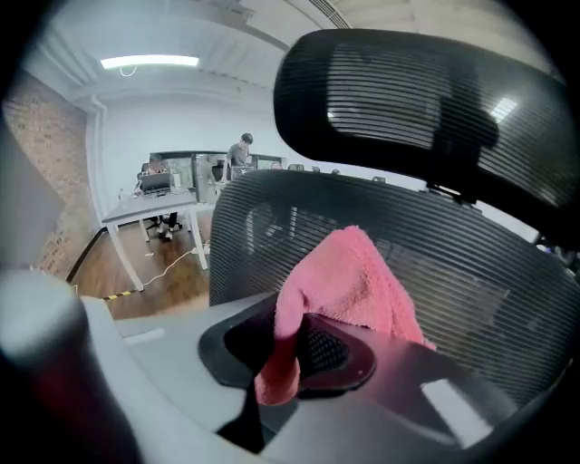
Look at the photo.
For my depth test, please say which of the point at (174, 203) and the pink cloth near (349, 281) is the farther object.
The point at (174, 203)
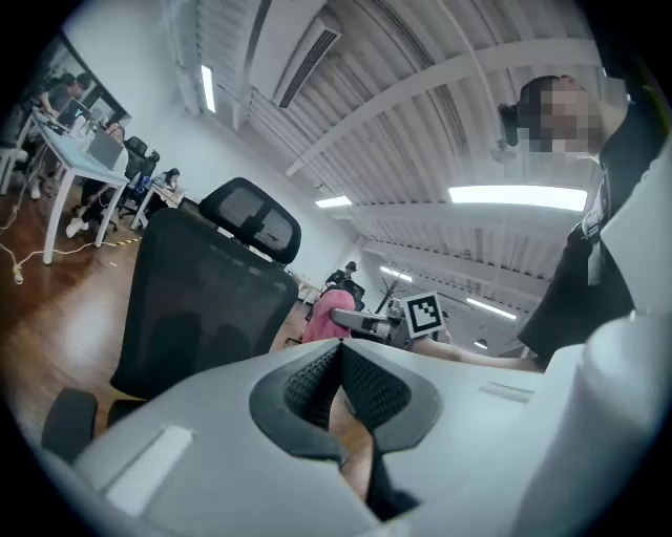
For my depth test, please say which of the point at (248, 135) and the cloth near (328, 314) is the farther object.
The point at (248, 135)
